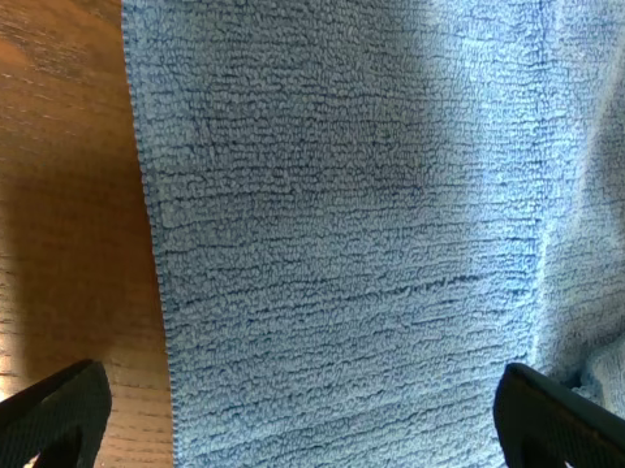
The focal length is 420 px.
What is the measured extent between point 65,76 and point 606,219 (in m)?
0.223

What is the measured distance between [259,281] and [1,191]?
0.239 ft

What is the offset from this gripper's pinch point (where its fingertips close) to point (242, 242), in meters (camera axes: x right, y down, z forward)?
(-0.017, -0.031, 0.035)

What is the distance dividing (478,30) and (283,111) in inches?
3.28

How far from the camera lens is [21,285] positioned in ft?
0.348

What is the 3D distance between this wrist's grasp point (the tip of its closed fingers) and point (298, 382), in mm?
51

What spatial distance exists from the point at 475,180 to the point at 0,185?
154 millimetres

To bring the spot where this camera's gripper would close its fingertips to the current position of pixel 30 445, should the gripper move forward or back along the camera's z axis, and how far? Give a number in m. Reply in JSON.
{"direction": "back", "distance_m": 0.027}

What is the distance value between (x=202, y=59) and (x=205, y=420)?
109 millimetres

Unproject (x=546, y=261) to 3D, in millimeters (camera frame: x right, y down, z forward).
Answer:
(101, 12, 185)

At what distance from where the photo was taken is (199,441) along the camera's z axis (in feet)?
0.431

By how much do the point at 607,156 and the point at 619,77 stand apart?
0.115 ft

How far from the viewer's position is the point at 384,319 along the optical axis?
15.4 cm

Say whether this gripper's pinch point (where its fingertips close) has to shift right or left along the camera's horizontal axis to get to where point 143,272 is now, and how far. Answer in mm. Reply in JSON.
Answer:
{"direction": "left", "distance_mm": 44}

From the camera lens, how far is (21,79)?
0.101m

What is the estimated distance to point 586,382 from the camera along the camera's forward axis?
19.8 cm

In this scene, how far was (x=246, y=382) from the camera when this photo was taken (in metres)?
0.136

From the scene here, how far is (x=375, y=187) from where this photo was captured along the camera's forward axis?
0.480 ft

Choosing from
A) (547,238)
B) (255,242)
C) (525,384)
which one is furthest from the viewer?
(547,238)

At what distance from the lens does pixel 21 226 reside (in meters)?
0.105

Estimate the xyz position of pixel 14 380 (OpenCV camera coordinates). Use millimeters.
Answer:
(-79, 39, 108)

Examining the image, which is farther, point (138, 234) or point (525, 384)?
point (138, 234)

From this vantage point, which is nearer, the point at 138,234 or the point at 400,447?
the point at 138,234

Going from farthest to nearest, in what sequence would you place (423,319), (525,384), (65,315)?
(423,319) → (65,315) → (525,384)

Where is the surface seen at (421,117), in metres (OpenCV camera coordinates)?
(0.038, -0.041, 0.150)

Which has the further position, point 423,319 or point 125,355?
point 423,319

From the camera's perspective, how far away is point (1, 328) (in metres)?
0.106
